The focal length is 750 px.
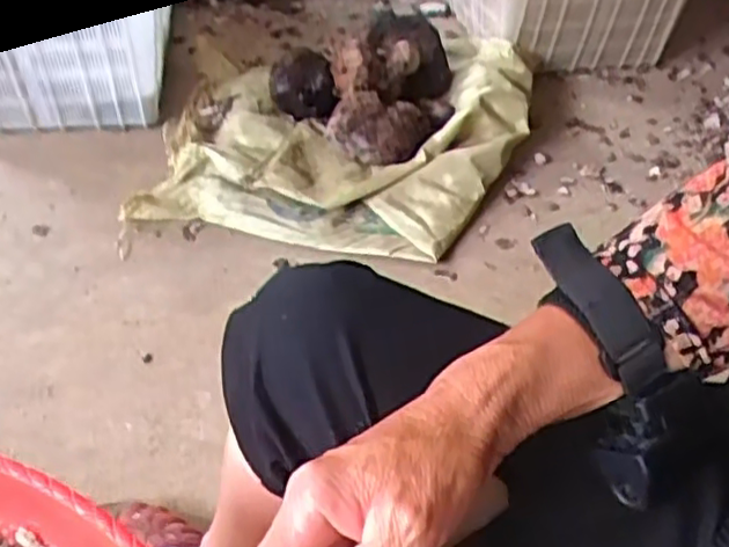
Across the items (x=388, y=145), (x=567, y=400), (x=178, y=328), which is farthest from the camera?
(x=388, y=145)

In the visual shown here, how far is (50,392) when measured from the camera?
2.771 feet

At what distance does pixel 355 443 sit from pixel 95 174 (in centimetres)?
95.7

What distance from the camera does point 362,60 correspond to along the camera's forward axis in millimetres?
1110

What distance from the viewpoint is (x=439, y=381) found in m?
0.317

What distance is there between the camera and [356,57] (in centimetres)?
110.3

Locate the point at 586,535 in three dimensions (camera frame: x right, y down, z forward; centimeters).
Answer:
(9.9, 11.7, 33.4)

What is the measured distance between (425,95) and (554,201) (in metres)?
0.263

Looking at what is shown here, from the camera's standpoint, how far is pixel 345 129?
3.584 ft

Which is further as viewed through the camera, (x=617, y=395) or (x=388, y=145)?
(x=388, y=145)

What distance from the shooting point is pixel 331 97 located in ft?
3.902

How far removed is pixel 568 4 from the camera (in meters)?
1.246

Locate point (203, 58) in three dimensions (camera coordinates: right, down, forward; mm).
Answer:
(-311, -413, 1437)

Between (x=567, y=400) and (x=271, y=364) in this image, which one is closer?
(x=567, y=400)

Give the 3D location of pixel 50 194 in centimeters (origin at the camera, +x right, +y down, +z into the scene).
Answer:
(-46.0, -11.6, 109.4)

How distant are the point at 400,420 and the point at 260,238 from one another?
0.768 metres

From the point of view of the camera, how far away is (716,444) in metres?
0.337

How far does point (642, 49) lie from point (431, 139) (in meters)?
0.527

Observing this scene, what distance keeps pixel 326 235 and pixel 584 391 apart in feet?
2.452

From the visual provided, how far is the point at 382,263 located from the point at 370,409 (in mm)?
659

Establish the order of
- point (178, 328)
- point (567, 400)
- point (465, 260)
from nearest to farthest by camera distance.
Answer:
point (567, 400)
point (178, 328)
point (465, 260)

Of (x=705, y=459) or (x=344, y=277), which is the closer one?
(x=705, y=459)

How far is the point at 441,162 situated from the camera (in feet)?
3.596
